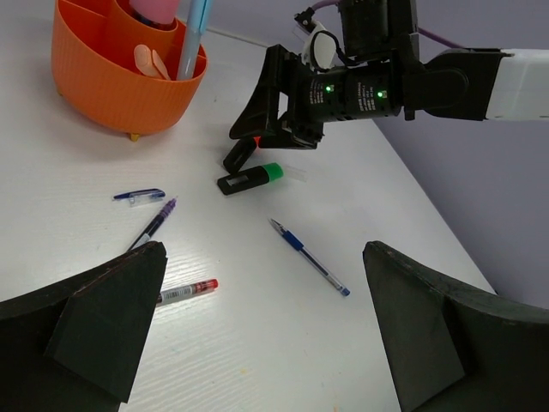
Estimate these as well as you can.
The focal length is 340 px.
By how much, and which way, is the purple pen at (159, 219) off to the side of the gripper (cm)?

left 11.1

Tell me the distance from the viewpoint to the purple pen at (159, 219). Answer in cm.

33.3

